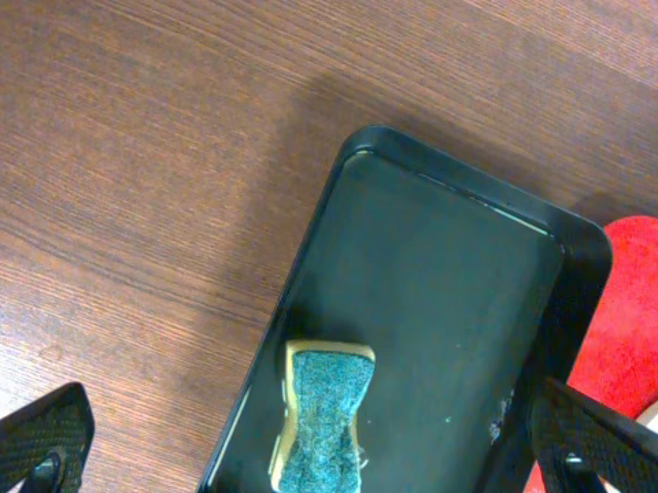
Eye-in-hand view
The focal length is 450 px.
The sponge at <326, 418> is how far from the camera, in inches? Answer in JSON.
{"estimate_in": 10.5}

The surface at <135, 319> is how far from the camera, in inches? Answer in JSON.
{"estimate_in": 11.1}

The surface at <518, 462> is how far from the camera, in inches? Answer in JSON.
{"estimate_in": 11.4}

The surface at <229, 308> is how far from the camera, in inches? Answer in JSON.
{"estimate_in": 11.4}

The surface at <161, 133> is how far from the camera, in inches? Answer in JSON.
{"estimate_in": 11.2}

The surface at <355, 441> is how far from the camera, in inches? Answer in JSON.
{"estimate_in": 11.3}

